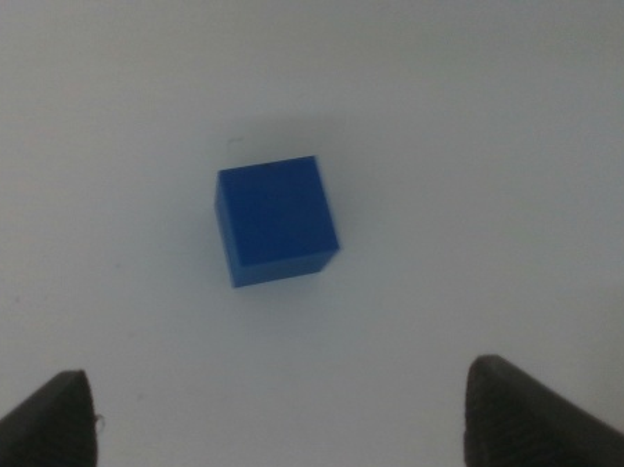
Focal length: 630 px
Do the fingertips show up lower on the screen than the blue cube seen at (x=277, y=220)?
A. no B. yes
B.
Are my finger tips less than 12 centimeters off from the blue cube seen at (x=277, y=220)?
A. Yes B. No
B.
